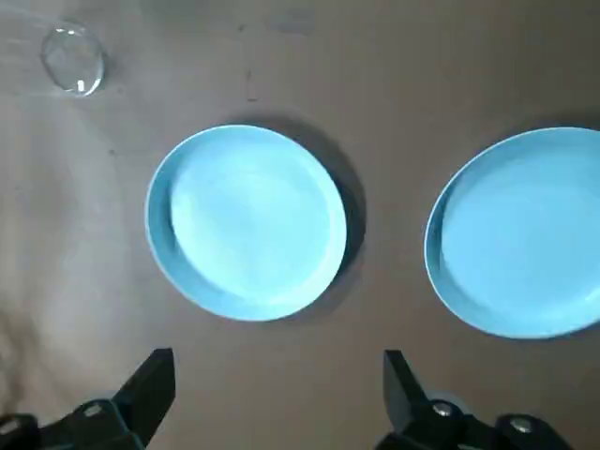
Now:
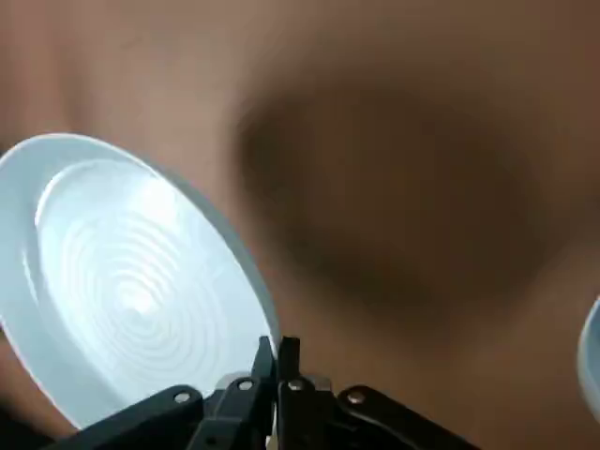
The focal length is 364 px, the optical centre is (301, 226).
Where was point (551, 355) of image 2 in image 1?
[421, 283]
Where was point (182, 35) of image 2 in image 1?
[161, 137]
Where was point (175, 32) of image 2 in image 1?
[156, 136]
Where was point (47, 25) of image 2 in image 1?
[43, 143]
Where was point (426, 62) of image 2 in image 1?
[314, 135]
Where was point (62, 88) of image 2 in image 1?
[52, 186]
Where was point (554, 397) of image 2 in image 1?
[431, 311]
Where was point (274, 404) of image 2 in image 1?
on the gripper
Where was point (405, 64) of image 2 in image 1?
[303, 137]
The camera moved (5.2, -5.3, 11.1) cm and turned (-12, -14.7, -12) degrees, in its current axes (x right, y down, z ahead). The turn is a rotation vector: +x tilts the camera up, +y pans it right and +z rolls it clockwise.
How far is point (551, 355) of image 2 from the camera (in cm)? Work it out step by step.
Same point in image 1: (421, 283)
Lens distortion: small
Corrected for the turn = (421, 283) rotated by (12, 14.7, 12) degrees = (524, 245)
Parallax in y = 245 - 355 = -110 px
Pixels from centre = 245 - 226 = 19 px
Depth = (focal length · move down - pixels from centre · move ahead) / parallax = (364 · (-5.3) - 19 · 11.1) / (-110) = (-1929.2 - 210.9) / (-110) = -2140.1 / (-110) = 19.5 cm
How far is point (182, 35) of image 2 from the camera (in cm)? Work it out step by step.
Same point in image 1: (161, 137)
Lens distortion: small
Corrected for the turn = (161, 137) rotated by (12, 14.7, 12) degrees = (283, 40)
Parallax in x = 283 - 182 = 101 px
Pixels from centre = 283 - 301 = -18 px
Depth = (focal length · move right - pixels from centre · move ahead) / parallax = (364 · 5.2 - (-18) · 11.1) / 101 = (1892.8 - (-199.8)) / 101 = 2092.6 / 101 = 20.7 cm
